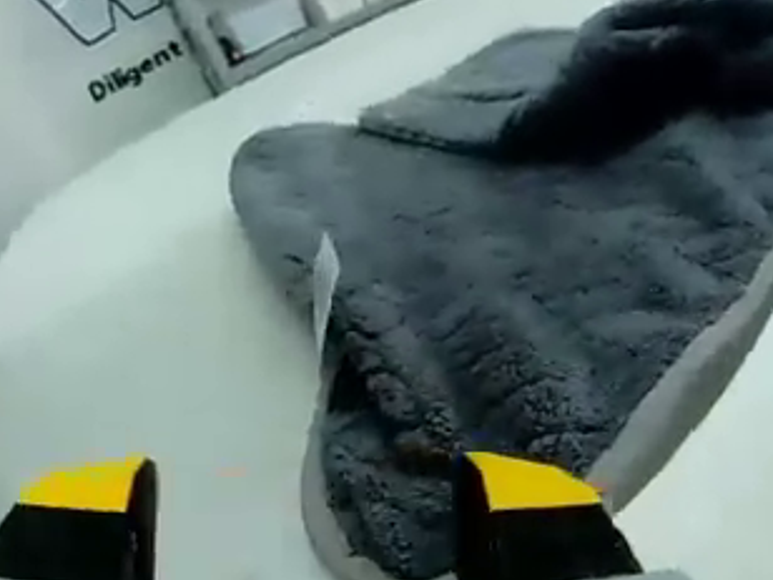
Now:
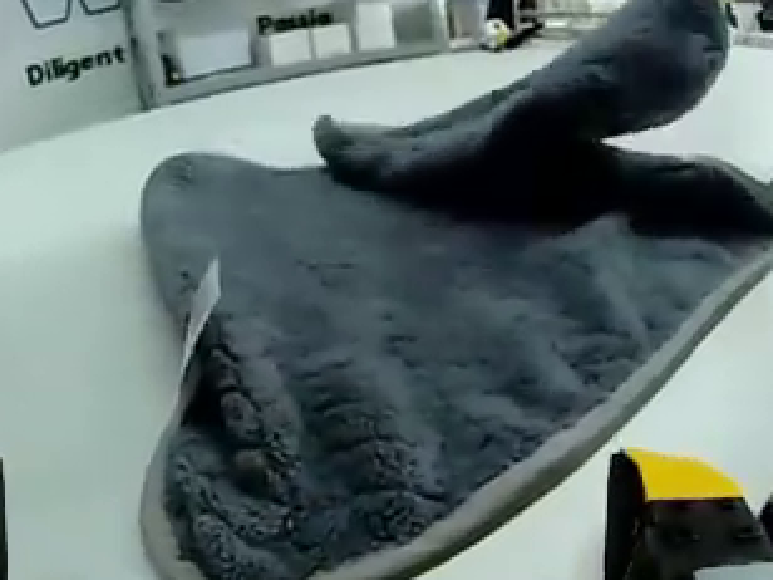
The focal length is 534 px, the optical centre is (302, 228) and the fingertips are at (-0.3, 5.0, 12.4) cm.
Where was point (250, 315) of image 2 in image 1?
[371, 285]
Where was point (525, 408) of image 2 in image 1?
[664, 315]
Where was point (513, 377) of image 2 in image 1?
[644, 290]
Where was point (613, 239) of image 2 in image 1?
[709, 126]
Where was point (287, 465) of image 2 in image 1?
[452, 439]
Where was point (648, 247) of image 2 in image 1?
[745, 126]
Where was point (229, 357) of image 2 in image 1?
[365, 337]
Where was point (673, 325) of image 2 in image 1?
out of view
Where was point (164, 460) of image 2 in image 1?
[319, 453]
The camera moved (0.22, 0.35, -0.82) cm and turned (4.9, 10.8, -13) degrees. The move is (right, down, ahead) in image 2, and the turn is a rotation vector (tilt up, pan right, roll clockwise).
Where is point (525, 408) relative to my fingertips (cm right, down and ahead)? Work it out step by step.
Same point in image 1: (664, 315)
Lens distortion: too large to triangulate
Depth ≈ 14.3 cm
Right of the camera ≈ 6.7 cm
Down from the camera ≈ 5.4 cm
From the fingertips = (right, down, depth) - fingertips = (6.7, 5.4, 14.3) - (-0.3, 5.0, 12.4) = (7.0, 0.4, 1.9) cm
Between the fingers? no
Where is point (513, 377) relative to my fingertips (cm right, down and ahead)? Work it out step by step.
Same point in image 1: (644, 290)
Lens distortion: too large to triangulate
Depth ≈ 15.7 cm
Right of the camera ≈ 6.8 cm
Down from the camera ≈ 4.8 cm
From the fingertips = (right, down, depth) - fingertips = (6.8, 4.8, 15.7) - (-0.3, 5.0, 12.4) = (7.1, -0.2, 3.3) cm
Between the fingers? no
